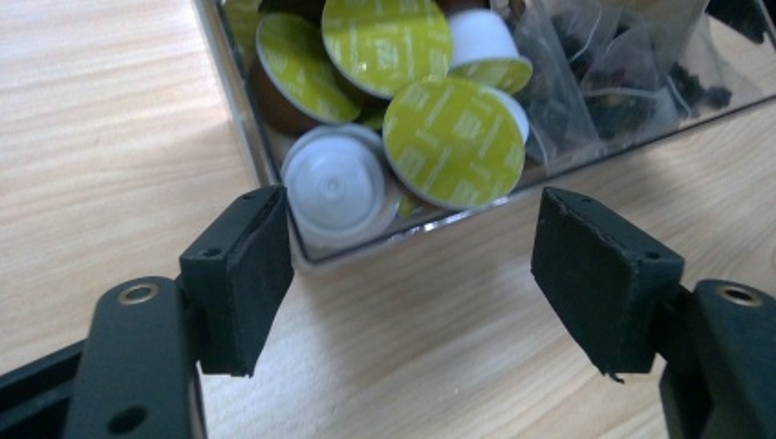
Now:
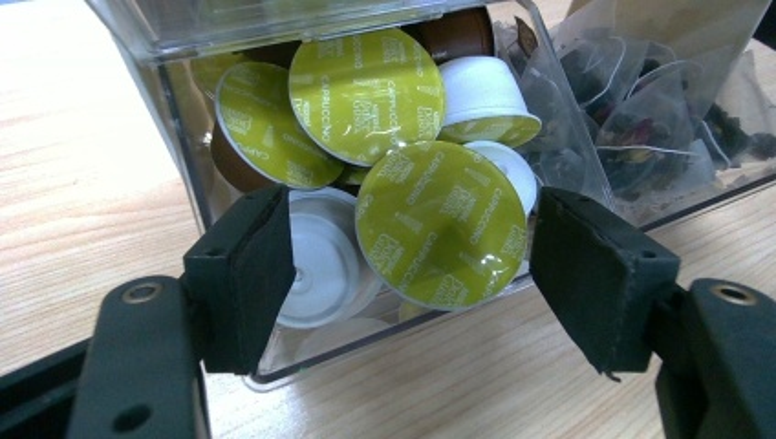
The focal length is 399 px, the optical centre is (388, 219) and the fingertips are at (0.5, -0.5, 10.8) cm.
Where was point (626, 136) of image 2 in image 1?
[603, 83]
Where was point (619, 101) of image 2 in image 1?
[596, 58]
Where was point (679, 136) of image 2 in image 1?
[647, 81]
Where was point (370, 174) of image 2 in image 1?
[394, 101]
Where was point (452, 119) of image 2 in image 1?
[458, 63]
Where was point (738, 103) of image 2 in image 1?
[697, 62]
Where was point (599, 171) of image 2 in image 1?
[582, 114]
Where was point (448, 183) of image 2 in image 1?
[458, 110]
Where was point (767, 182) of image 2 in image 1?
[717, 118]
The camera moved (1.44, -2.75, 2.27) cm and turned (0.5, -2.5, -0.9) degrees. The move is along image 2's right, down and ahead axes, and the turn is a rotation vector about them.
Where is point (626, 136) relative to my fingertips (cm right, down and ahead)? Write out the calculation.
Match in image 1: (603, 83)
Lens distortion: small
Corrected for the turn = (603, 83) rotated by (-0.5, 2.5, 0.9) degrees = (627, 87)
Disparity in y = 87 − 136 = -49 px
Pixels from centre = 87 − 219 = -132 px
Depth = (focal length × move down − pixels from centre × move ahead) / disparity = (399 × (-2.75) − (-132) × 2.27) / (-49) = (-1097.25 − (-299.64)) / (-49) = -797.61 / (-49) = 16.3 cm
Right of the camera ≈ 9.9 cm
Down from the camera ≈ -3.5 cm
Offset = (right, down, depth) − fingertips = (9.9, -3.5, 16.3) − (0.5, -0.5, 10.8) = (9.4, -3.0, 5.5) cm
Between the fingers? no
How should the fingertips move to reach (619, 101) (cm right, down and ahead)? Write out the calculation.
Match in image 1: (596, 58)
Lens distortion: small
Corrected for the turn = (596, 58) rotated by (-0.5, 2.5, 0.9) degrees = (620, 62)
Disparity in y = 62 − 101 = -39 px
Pixels from centre = 62 − 219 = -157 px
Depth = (focal length × move down − pixels from centre × move ahead) / disparity = (399 × (-2.75) − (-157) × 2.27) / (-39) = (-1097.25 − (-356.39)) / (-39) = -740.86 / (-39) = 19.0 cm
Right of the camera ≈ 11.1 cm
Down from the camera ≈ -5.7 cm
Offset = (right, down, depth) − fingertips = (11.1, -5.7, 19.0) − (0.5, -0.5, 10.8) = (10.6, -5.2, 8.2) cm
Between the fingers? no
